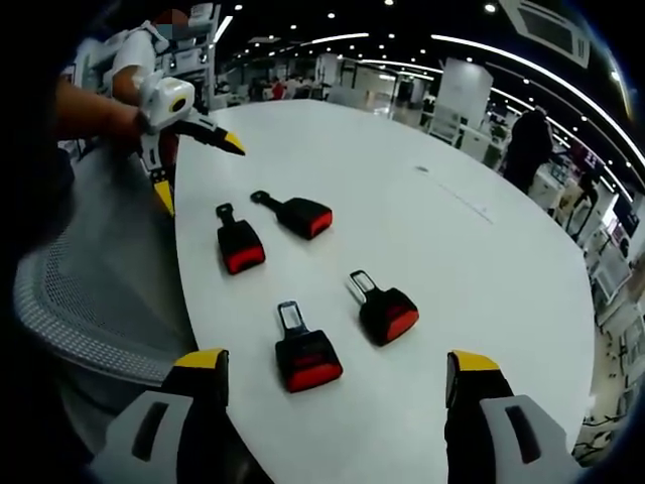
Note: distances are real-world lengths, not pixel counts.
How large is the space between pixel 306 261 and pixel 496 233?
1.362 feet

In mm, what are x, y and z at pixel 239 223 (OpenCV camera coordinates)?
(-121, -36, 272)

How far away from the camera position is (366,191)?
40.4 centimetres

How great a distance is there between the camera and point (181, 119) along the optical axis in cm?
21.5

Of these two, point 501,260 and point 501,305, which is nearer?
point 501,305

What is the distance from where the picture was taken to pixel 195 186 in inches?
15.10

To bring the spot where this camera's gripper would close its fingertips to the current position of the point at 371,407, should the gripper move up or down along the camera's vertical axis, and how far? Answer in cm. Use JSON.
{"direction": "down", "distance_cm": 8.2}

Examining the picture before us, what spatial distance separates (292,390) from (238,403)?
0.054 meters

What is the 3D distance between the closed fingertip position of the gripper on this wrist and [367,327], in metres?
0.092

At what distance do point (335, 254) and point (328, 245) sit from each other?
1.8 centimetres

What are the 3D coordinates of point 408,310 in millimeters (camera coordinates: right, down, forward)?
(78, 59, 192)

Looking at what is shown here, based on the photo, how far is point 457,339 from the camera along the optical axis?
0.204 m

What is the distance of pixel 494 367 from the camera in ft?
0.218

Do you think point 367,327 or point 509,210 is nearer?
point 367,327

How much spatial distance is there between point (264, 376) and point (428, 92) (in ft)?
17.177

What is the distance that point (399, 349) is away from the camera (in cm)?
19.5

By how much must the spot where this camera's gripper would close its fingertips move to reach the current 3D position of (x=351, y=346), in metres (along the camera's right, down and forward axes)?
(0.018, 0.034, 0.070)

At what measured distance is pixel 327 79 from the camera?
371.8cm

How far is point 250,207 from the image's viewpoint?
1.110ft

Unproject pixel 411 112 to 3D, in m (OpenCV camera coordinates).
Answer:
(1.851, -3.053, 3.785)

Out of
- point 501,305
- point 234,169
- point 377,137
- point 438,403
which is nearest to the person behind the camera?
point 438,403

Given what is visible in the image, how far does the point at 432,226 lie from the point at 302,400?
334 millimetres

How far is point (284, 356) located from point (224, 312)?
0.092 meters

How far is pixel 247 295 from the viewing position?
22.5 cm

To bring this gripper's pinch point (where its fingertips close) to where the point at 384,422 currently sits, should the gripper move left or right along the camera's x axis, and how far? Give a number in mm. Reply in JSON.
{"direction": "right", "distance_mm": 47}

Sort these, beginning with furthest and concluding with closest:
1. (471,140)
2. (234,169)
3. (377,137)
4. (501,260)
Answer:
(471,140), (377,137), (234,169), (501,260)

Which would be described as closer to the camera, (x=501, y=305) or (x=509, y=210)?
(x=501, y=305)
